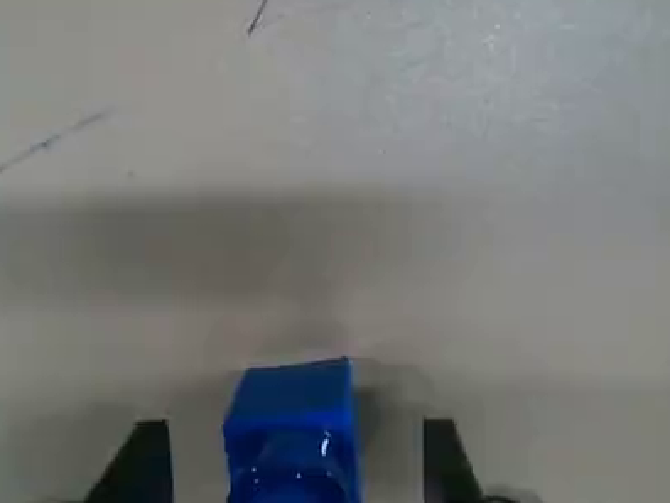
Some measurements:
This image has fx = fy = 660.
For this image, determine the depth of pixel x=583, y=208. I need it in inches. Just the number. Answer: 7
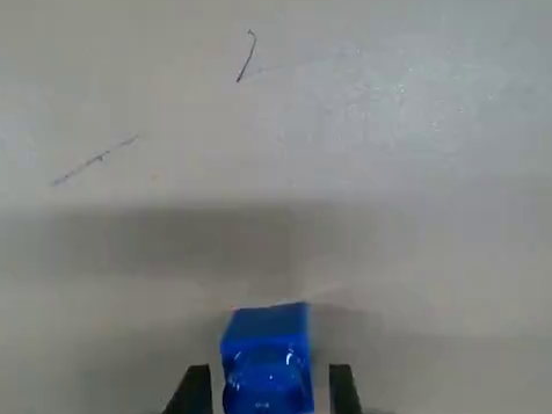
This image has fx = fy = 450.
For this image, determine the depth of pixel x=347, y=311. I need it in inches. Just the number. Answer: 7
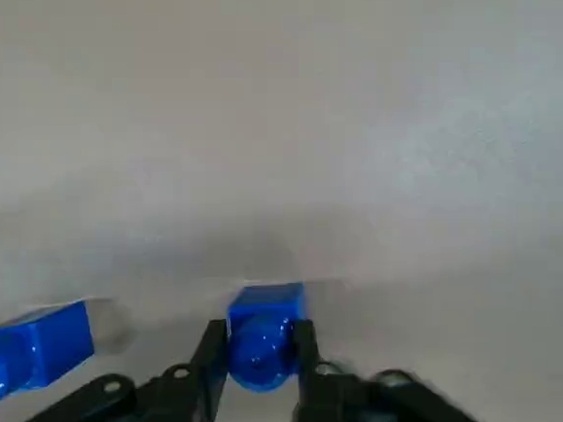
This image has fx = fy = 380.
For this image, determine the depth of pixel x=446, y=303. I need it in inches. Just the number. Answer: 7
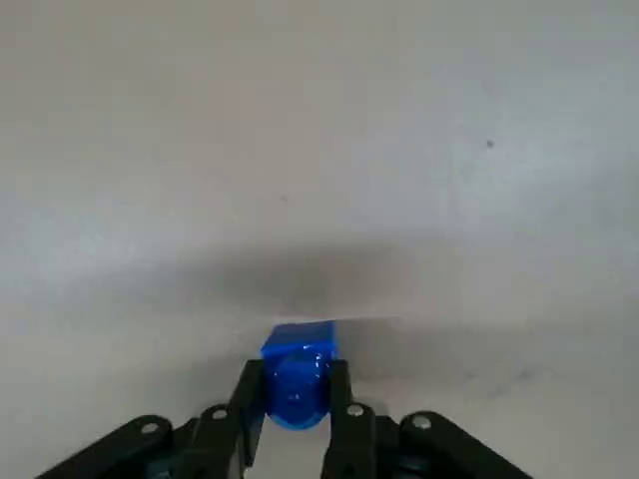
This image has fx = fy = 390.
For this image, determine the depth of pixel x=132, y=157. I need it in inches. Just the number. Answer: 8
